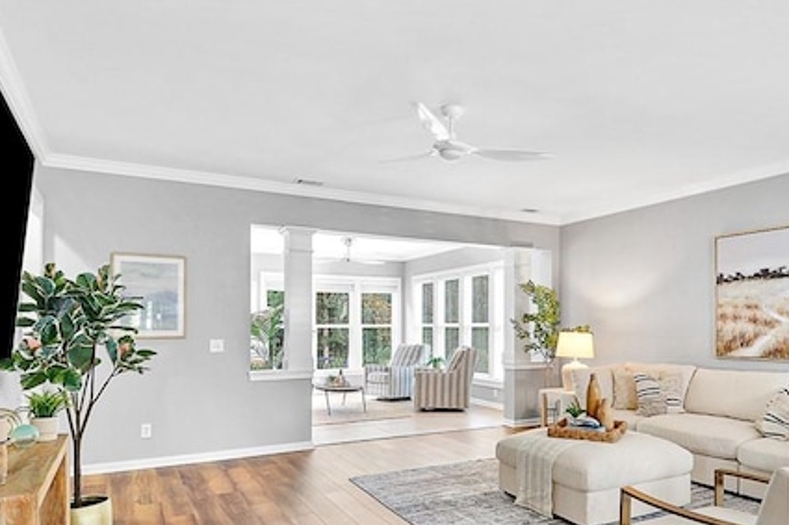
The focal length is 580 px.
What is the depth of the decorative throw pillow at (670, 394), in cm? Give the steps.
Endpoints: (672, 374), (672, 413)
Real span ≈ 35.4 cm
Apparent span = 413 - 374 = 39 px
Depth = focal length * real span / apparent span = 580 * 35.4 / 39 = 526.5 cm
